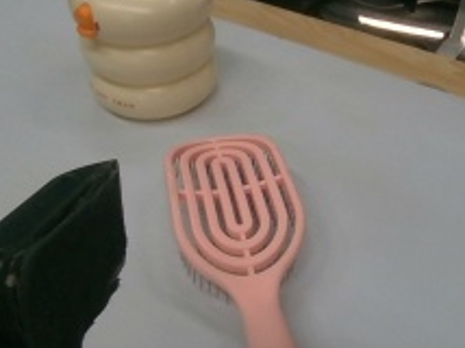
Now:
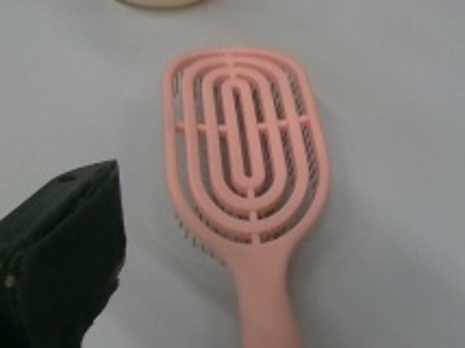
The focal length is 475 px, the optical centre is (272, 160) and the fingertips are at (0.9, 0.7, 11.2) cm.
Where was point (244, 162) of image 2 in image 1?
[235, 214]
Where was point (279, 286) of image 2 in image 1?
[274, 306]
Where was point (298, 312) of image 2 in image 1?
[294, 332]
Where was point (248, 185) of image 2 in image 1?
[240, 231]
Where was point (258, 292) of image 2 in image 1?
[257, 312]
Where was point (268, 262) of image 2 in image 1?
[263, 287]
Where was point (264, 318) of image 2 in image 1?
[264, 332]
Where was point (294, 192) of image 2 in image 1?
[277, 232]
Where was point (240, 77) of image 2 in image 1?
[225, 155]
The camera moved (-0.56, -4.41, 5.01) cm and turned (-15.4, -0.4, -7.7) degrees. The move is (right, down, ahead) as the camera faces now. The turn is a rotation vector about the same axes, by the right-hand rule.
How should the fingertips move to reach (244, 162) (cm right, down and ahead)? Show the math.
Same point in image 1: (235, 214)
Lens distortion: small
With the camera's turn undone = (235, 214) rotated by (15.4, 0.4, 7.7) degrees = (240, 81)
Shift in y = 81 - 162 = -81 px
Pixels from centre = 81 - 160 = -79 px
Depth = (focal length · move down - pixels from centre · move ahead) / shift = (475 · (-4.41) - (-79) · 5.01) / (-81) = (-2094.75 - (-395.79)) / (-81) = -1698.96 / (-81) = 21.0 cm
Right of the camera = (x - centre x) · depth / focal length = (244 - 272) · 21.0 / 475 = -1.2 cm
Down from the camera = (y - centre y) · depth / focal length = (162 - 160) · 21.0 / 475 = 0.1 cm
Offset = (right, down, depth) - fingertips = (-1.2, 0.1, 21.0) - (0.9, 0.7, 11.2) = (-2.1, -0.6, 9.8) cm
Between the fingers? no
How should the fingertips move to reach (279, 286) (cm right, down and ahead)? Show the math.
Same point in image 1: (274, 306)
Lens distortion: small
With the camera's turn undone = (274, 306) rotated by (15.4, 0.4, 7.7) degrees = (267, 174)
Shift in y = 174 - 286 = -112 px
Pixels from centre = 174 - 160 = 14 px
Depth = (focal length · move down - pixels from centre · move ahead) / shift = (475 · (-4.41) - 14 · 5.01) / (-112) = (-2094.75 - 70.14) / (-112) = -2164.89 / (-112) = 19.3 cm
Right of the camera = (x - centre x) · depth / focal length = (279 - 272) · 19.3 / 475 = 0.3 cm
Down from the camera = (y - centre y) · depth / focal length = (286 - 160) · 19.3 / 475 = 5.1 cm
Offset = (right, down, depth) - fingertips = (0.3, 5.1, 19.3) - (0.9, 0.7, 11.2) = (-0.6, 4.4, 8.1) cm
Between the fingers? no
